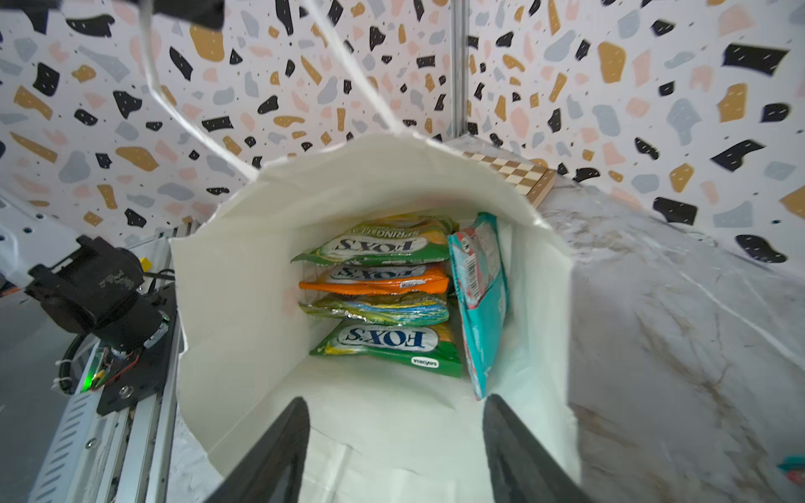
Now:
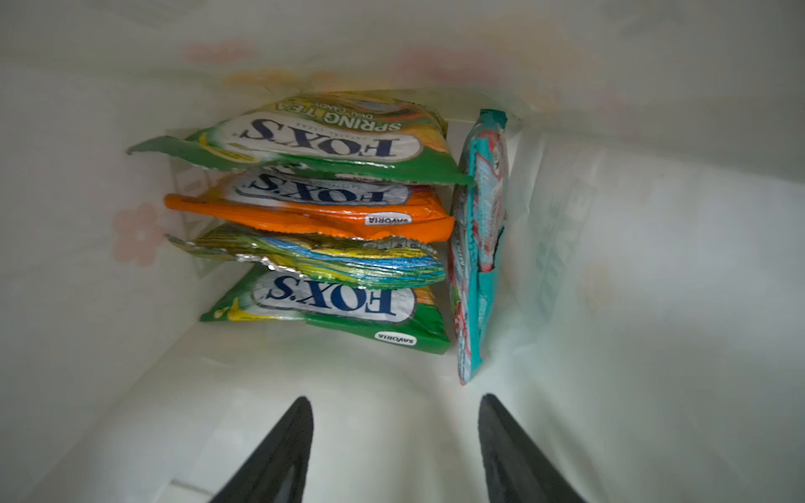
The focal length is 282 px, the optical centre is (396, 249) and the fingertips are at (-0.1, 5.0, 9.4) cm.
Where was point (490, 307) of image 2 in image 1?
[485, 336]
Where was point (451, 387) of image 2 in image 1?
[469, 402]
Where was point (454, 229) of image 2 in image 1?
[449, 284]
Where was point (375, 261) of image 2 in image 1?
[407, 309]
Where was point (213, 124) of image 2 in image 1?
[322, 244]
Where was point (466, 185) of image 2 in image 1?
[449, 259]
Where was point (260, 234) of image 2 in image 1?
[344, 300]
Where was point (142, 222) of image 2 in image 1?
[290, 295]
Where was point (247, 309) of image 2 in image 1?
[335, 346]
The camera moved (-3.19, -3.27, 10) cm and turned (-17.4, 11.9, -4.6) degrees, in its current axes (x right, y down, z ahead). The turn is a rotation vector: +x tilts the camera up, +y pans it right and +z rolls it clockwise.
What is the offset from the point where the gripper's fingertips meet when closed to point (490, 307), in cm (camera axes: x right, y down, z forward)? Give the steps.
Match in image 1: (485, 336)
Lens distortion: small
With the camera's turn undone = (485, 336) rotated by (17.4, -11.9, 4.6) degrees = (418, 250)
Shift in x = 418 - 490 = -72 px
Pixels from centre = 418 - 396 = 22 px
Depth = (focal length · move right - pixels from centre · move ahead) / shift = (282 · (-3.19) - 22 · 10) / (-72) = (-899.58 - 220) / (-72) = -1119.58 / (-72) = 15.5 cm
Right of the camera ≈ 5.2 cm
Down from the camera ≈ 3.0 cm
From the fingertips = (right, down, depth) - fingertips = (5.2, 3.0, 15.5) - (-0.1, 5.0, 9.4) = (5.3, -2.0, 6.1) cm
Between the fingers? no
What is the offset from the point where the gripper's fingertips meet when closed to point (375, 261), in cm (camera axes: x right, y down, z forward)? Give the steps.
Match in image 1: (407, 309)
Lens distortion: small, but non-square pixels can throw off triangulation
Estimated depth ≈ 14.5 cm
Right of the camera = (x - centre x) · depth / focal length = (375 - 396) · 14.5 / 282 = -1.1 cm
Down from the camera = (y - centre y) · depth / focal length = (261 - 249) · 14.5 / 282 = 0.6 cm
From the fingertips = (right, down, depth) - fingertips = (-1.1, 0.6, 14.5) - (-0.1, 5.0, 9.4) = (-1.0, -4.4, 5.1) cm
Between the fingers? no
